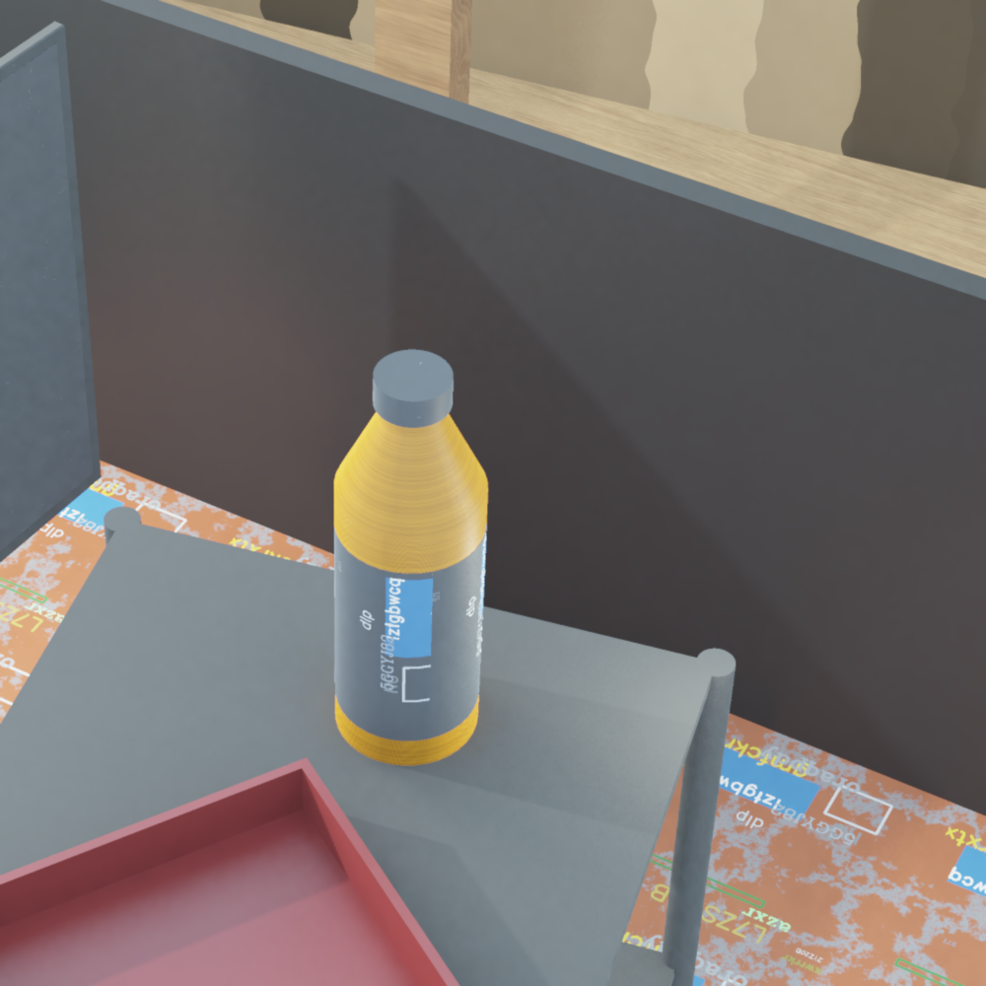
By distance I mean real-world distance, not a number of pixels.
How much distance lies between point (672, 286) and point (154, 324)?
45.0 centimetres

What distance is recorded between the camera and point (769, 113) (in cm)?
398.7

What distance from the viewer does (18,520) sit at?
6.318ft

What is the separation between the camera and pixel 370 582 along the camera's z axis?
42.94 inches

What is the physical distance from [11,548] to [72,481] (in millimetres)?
67

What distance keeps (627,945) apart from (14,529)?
28.53 inches

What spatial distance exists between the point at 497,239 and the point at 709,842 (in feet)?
2.182

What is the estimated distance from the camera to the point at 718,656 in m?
1.209

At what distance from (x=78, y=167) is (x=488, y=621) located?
885 mm

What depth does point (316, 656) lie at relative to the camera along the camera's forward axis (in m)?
1.201

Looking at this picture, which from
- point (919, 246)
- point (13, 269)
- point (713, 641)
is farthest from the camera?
point (919, 246)

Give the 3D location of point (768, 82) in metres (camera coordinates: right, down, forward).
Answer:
(0.386, -0.576, 3.954)

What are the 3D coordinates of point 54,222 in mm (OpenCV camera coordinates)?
(-282, -174, 1817)

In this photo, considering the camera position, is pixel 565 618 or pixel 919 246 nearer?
pixel 565 618

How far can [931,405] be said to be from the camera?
5.770 feet

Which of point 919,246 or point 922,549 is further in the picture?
point 919,246

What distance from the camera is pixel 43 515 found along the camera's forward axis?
76.85 inches

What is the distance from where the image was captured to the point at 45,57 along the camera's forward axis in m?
1.736

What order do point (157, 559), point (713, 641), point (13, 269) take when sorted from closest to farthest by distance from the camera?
1. point (157, 559)
2. point (13, 269)
3. point (713, 641)

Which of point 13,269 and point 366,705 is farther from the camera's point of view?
point 13,269

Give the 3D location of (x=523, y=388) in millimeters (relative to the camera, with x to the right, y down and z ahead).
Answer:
(21, -71, 1924)

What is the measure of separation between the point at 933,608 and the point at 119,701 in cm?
81.8

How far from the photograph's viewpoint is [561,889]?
3.648 ft
